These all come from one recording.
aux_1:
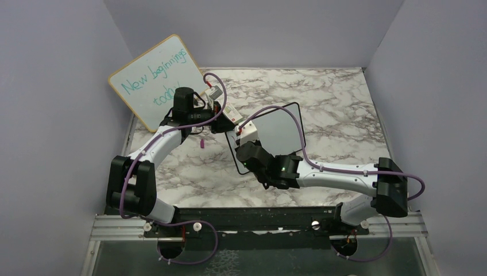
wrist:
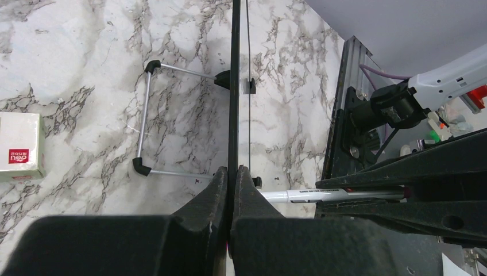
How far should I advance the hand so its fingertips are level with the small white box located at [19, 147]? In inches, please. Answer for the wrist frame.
2.1
